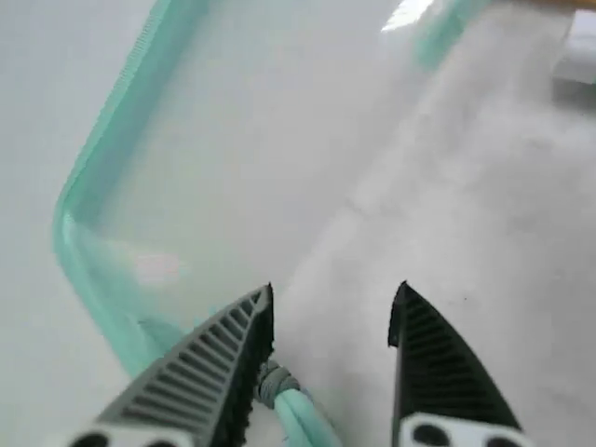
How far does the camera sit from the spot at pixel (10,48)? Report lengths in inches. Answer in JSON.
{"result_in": 9.6}
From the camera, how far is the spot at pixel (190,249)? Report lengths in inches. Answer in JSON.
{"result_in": 7.9}
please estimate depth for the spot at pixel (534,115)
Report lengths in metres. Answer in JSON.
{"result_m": 0.140}
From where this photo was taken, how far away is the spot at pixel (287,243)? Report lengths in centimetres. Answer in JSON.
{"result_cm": 17.9}
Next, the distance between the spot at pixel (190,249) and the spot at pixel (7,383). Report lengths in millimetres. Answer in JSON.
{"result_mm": 155}
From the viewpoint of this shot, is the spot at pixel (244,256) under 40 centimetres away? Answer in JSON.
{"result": true}
